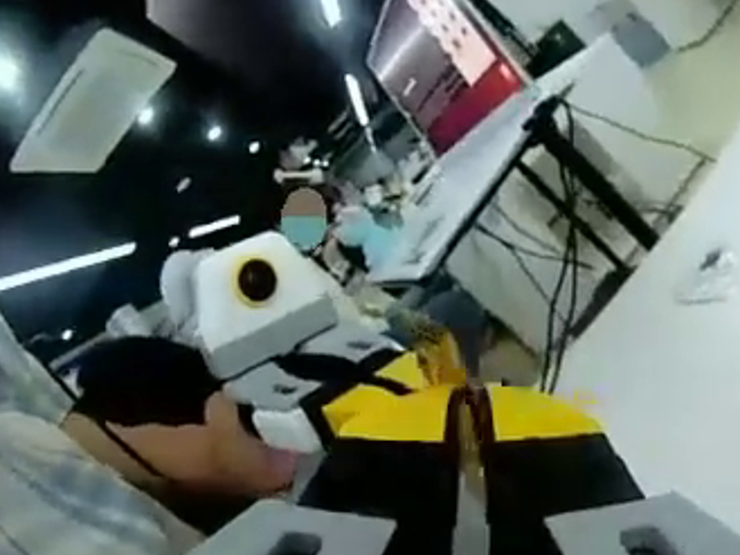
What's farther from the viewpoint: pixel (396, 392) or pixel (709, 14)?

pixel (709, 14)

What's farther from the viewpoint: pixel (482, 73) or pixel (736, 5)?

pixel (736, 5)

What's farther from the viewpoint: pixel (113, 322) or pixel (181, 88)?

pixel (113, 322)

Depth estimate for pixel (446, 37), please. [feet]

1.7 ft

